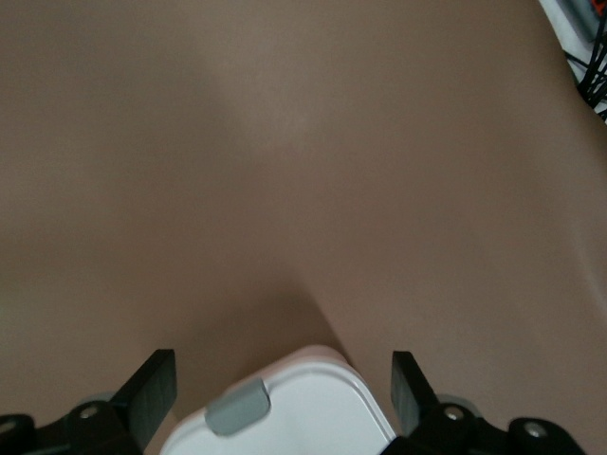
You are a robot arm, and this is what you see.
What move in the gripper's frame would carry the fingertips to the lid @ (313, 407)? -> right by 17 millimeters, down by 126 millimeters, forward by 183 millimeters
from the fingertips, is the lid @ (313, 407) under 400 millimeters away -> yep
